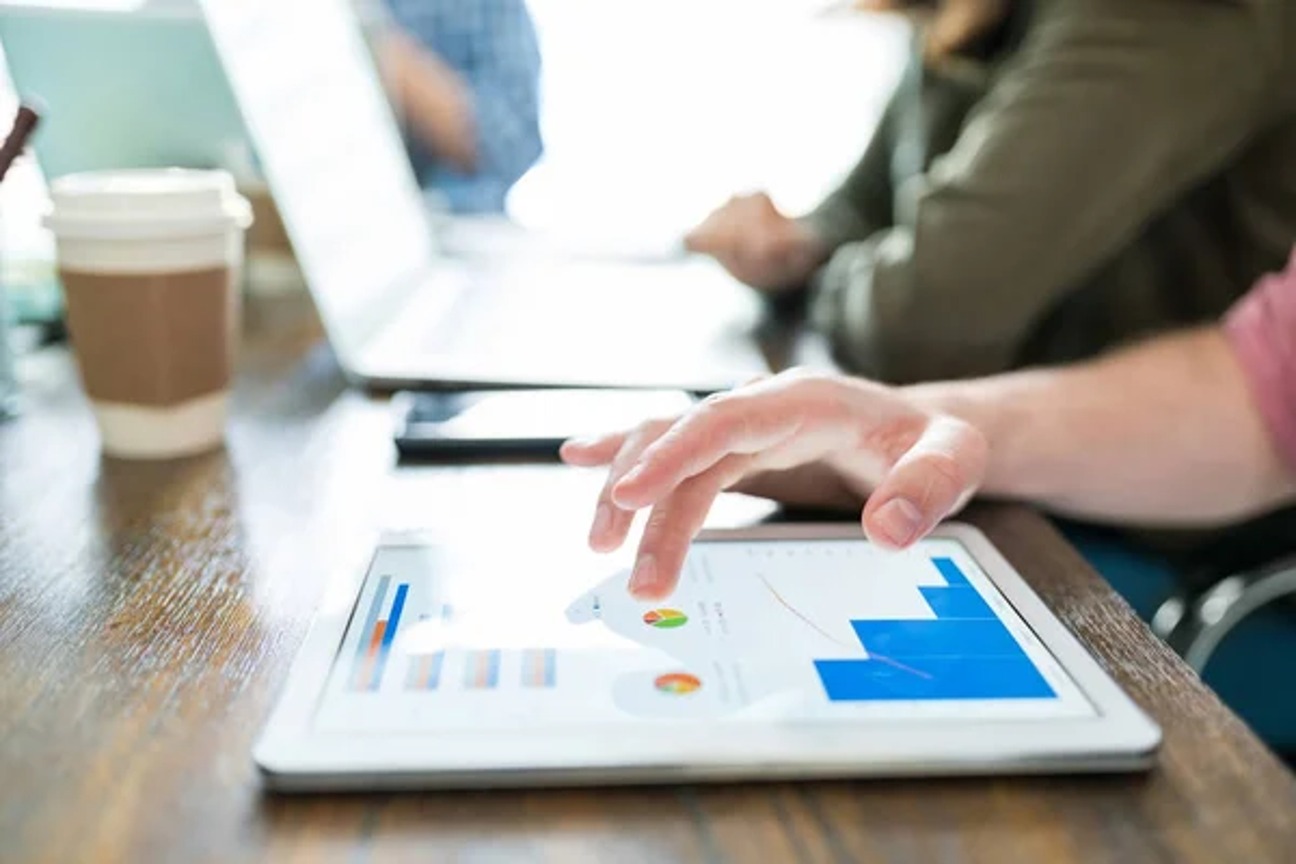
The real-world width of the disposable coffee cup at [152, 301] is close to 7.3 centimeters.
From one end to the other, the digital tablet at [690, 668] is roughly 25.7 centimeters.
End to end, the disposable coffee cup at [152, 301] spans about 12.2 centimeters.
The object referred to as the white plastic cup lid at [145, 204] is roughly 8.2 centimeters long.
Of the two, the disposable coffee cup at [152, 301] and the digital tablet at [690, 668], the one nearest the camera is the digital tablet.
